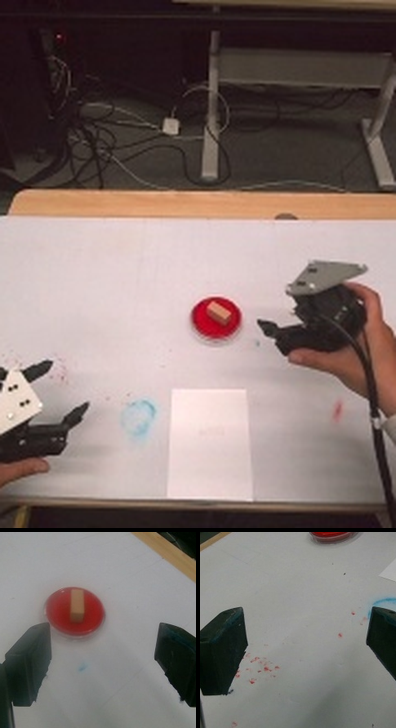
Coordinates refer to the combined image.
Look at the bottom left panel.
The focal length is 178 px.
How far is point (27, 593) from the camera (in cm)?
24.8
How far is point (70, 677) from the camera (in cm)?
20.0
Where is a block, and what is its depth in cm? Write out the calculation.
Pixel: (77, 604)
Edge pixels: (77, 588), (77, 622)
Span in pixels = 622 - 588 = 34 px
Actual span ≈ 4.2 cm
Distance from the camera = focal length · actual span / span in pixels = 178 · 4.2 / 34 = 22.0 cm
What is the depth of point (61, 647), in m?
0.216
